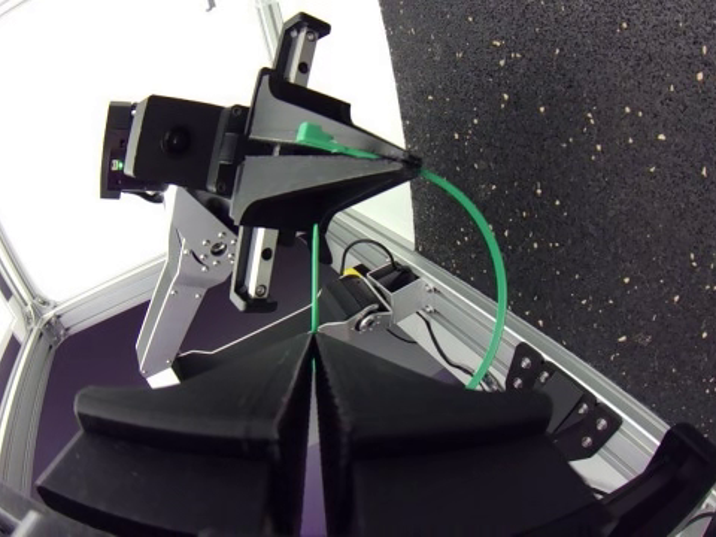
The estimated depth of pixel column 303, row 215 from the camera is 15.7 cm.
Pixel column 576, row 258 appears at a camera distance of 26.8 cm.
By my estimate, pixel column 29, row 190 is 44.2 cm from the camera.
From where the picture was taken, pixel column 425, row 279 is about 47.7 cm away.
